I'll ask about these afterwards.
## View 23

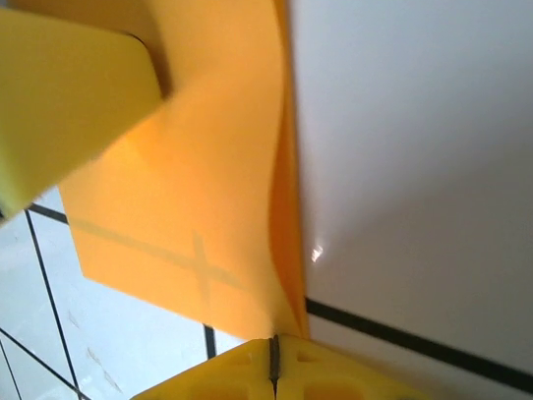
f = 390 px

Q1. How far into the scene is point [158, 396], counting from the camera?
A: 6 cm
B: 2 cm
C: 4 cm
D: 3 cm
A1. A: 6 cm

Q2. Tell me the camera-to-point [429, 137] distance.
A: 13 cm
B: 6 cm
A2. B: 6 cm

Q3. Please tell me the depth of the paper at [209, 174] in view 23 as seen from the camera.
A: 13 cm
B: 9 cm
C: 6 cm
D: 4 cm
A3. B: 9 cm

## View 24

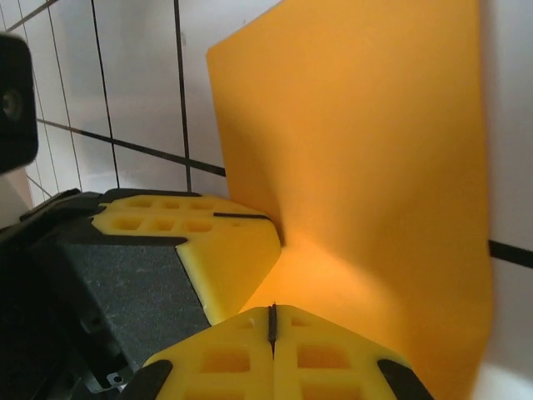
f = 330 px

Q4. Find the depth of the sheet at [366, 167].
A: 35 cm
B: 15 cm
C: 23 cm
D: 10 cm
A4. D: 10 cm

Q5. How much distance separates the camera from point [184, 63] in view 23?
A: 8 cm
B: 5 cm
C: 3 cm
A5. A: 8 cm

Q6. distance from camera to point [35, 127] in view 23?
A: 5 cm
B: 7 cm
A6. B: 7 cm

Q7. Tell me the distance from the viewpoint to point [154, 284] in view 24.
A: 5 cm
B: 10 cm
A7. B: 10 cm

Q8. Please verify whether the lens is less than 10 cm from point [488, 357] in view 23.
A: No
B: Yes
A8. B: Yes

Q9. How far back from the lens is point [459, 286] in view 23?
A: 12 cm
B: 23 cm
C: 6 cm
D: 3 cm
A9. C: 6 cm

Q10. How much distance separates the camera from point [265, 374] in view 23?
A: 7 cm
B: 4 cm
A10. A: 7 cm

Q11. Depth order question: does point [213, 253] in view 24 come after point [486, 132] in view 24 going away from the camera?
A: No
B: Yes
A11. B: Yes

